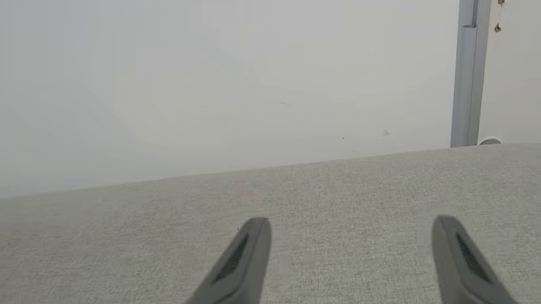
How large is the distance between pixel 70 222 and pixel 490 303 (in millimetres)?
378

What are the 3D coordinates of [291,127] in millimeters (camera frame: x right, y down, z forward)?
(33, -37, 598)

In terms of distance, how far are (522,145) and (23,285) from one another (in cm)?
48.0

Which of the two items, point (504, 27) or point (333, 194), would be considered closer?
point (333, 194)

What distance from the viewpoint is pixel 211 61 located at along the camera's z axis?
1.863ft

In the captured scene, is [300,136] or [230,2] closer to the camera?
[230,2]

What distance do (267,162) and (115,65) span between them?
0.780ft

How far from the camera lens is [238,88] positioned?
1.903 ft

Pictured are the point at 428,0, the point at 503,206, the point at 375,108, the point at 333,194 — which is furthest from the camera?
the point at 375,108

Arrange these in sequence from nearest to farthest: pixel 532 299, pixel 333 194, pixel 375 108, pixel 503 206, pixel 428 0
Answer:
1. pixel 532 299
2. pixel 503 206
3. pixel 333 194
4. pixel 428 0
5. pixel 375 108

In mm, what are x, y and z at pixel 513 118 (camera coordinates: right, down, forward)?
(417, -62, 634)

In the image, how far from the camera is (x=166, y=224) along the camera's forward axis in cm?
34.8

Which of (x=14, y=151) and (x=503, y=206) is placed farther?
(x=14, y=151)

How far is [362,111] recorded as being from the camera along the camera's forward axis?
0.58 meters

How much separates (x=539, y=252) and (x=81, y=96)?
1.888 ft

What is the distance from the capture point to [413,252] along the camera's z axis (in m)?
0.26

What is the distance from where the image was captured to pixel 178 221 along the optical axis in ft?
1.15

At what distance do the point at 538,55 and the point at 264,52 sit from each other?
0.44m

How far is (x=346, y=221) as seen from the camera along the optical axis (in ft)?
1.02

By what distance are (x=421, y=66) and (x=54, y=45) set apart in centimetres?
48.2

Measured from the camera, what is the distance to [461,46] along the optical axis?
1.856 ft

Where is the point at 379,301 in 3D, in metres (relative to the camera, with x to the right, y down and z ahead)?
(0.065, 0.091, 0.229)

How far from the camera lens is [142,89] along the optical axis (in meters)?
0.59
